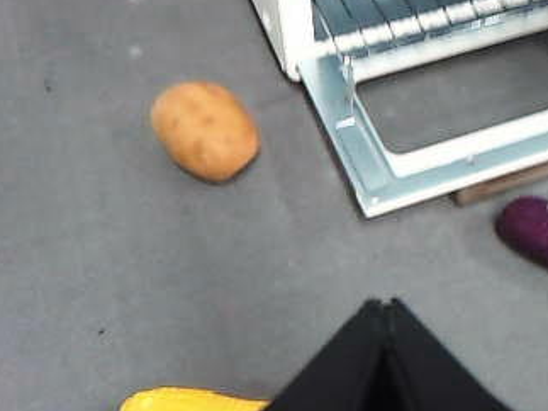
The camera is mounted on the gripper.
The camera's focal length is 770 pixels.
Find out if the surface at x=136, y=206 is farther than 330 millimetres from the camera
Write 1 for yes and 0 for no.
1
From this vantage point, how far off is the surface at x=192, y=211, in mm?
585
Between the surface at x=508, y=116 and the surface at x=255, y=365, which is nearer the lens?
surface at x=255, y=365
